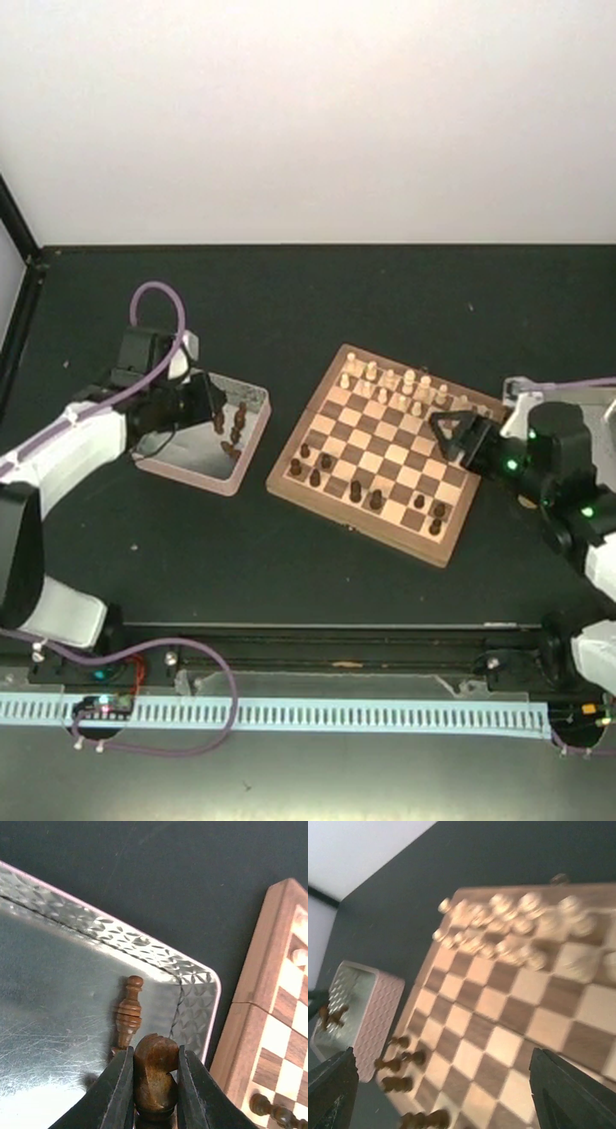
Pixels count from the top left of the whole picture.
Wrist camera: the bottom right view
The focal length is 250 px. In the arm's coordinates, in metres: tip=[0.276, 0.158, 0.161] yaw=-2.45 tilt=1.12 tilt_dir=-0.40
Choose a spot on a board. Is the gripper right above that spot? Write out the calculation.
Board: at (522, 1020)
Where the gripper would land: (567, 1081)
Gap right in the image ≈ -0.027 m
Gap up in the image ≈ 0.051 m
Image right, in the arm's axes = (cos(yaw), sin(yaw)) = (cos(-2.45), sin(-2.45)) = (-0.770, -0.638)
Image up, in the arm's axes = (-sin(yaw), cos(yaw)) = (0.638, -0.770)
Move = gap right × image right + gap up × image up = -0.027 × (-0.770, -0.638) + 0.051 × (0.638, -0.770) = (0.053, -0.022) m
Target = tip + move = (0.276, 0.158) + (0.053, -0.022) = (0.329, 0.136) m
Distance to move = √(0.053² + (-0.022)²) = 0.057 m
Lined up (within 0.02 m)? 0.057 ≥ 0.02, so no
